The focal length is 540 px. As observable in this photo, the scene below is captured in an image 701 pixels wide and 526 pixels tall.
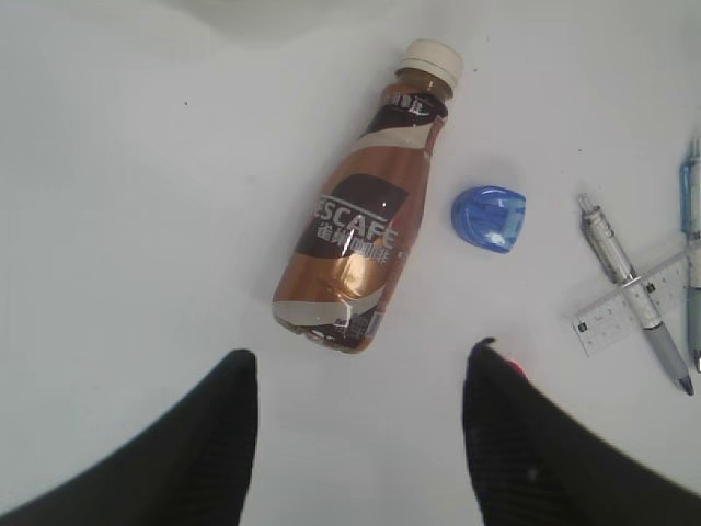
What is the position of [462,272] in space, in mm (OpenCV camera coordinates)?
(68, 17, 327)

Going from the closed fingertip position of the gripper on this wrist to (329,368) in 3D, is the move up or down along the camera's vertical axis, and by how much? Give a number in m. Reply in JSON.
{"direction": "down", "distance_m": 0.042}

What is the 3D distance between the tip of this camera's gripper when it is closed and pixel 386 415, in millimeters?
219

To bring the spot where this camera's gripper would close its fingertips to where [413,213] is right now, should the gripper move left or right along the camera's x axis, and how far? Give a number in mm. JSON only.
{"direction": "right", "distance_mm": 29}

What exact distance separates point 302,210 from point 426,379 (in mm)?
127

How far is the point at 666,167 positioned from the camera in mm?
341

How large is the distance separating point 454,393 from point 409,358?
3.6 centimetres

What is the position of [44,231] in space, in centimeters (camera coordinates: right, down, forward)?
(-16.6, -0.7, 29.4)

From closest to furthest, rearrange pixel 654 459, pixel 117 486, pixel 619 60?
pixel 117 486 → pixel 619 60 → pixel 654 459

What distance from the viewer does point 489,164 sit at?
0.325 m

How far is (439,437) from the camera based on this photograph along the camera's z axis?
1.090 ft

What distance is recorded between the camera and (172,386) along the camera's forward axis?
30.8cm

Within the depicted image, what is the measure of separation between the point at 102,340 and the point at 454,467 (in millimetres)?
221

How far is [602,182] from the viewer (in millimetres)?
336

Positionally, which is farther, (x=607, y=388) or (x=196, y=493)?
(x=607, y=388)

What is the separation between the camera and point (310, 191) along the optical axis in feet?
1.022

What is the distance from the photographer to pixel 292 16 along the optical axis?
304 millimetres

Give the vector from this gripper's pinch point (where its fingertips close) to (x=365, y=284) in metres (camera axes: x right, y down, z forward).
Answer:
(0.005, -0.012, 0.141)

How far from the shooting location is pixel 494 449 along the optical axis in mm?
98

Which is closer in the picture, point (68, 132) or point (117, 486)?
point (117, 486)

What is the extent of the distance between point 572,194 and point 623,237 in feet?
0.144

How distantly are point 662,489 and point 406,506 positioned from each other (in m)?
0.293

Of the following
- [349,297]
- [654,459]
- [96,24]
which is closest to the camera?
[349,297]

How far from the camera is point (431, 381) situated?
1.079 ft

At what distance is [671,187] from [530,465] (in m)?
0.321

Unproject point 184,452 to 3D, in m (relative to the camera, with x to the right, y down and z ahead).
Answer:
(-0.024, 0.030, 0.078)
